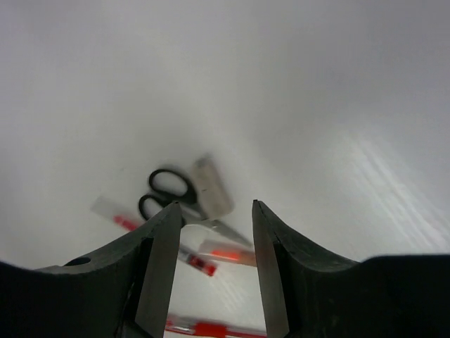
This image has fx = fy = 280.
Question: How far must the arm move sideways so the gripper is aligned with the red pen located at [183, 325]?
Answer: 35 mm left

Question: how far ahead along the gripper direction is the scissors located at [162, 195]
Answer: around 68 mm

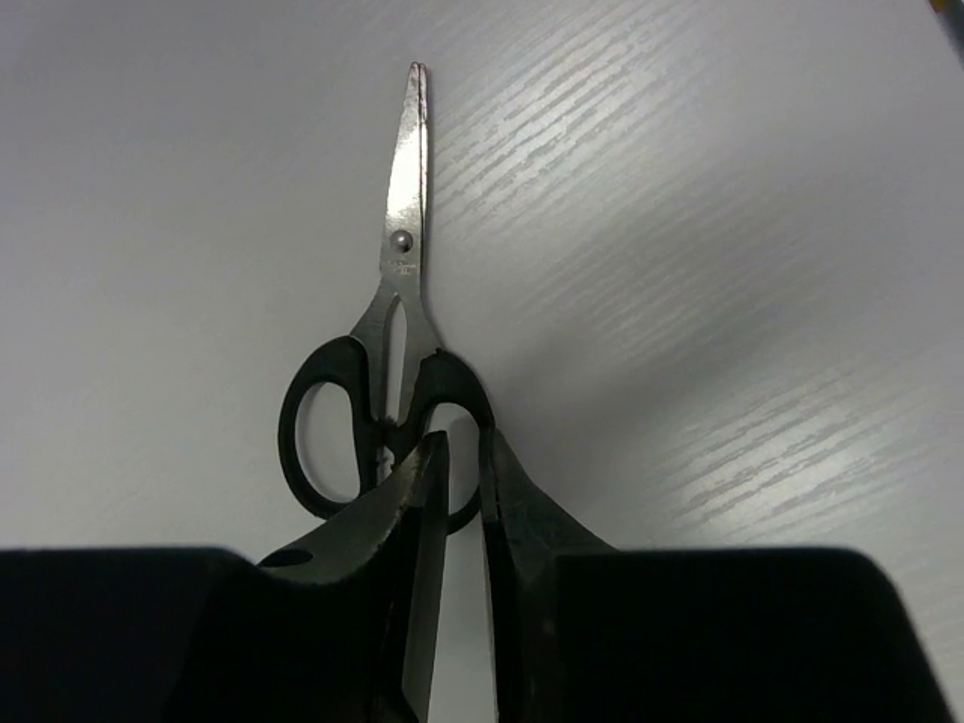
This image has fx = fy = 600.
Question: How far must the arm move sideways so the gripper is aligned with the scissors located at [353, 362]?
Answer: 28 mm left

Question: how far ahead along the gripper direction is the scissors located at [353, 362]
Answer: around 17 mm

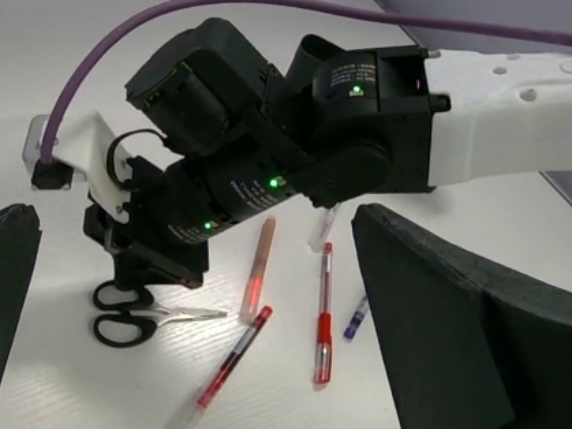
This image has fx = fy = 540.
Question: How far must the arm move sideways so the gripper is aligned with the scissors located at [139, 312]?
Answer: 56 mm left

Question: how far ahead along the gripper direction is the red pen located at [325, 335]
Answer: around 93 mm

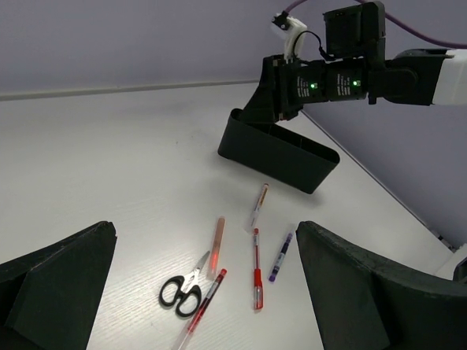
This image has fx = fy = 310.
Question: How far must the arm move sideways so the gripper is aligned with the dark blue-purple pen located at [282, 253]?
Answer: 119 mm right

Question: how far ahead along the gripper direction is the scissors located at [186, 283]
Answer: around 98 mm

